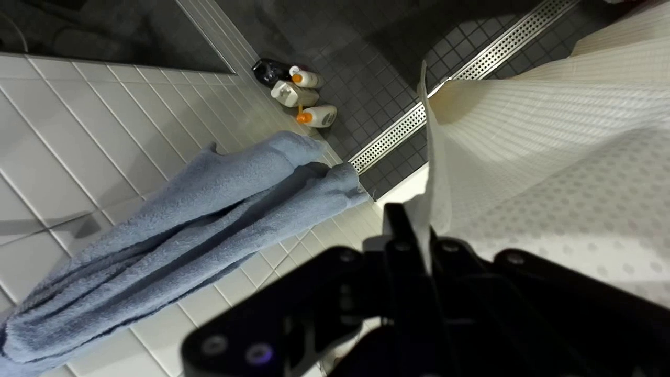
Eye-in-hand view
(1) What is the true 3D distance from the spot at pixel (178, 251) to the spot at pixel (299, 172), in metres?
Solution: Looks like 0.402 m.
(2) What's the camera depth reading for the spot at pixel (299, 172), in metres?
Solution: Maybe 0.799 m.
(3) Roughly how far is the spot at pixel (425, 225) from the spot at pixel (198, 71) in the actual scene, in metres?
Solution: Around 1.016 m.
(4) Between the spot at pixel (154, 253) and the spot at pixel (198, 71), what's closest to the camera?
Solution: Going with the spot at pixel (154, 253).
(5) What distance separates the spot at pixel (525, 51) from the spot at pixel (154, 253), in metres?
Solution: About 1.339 m apart.
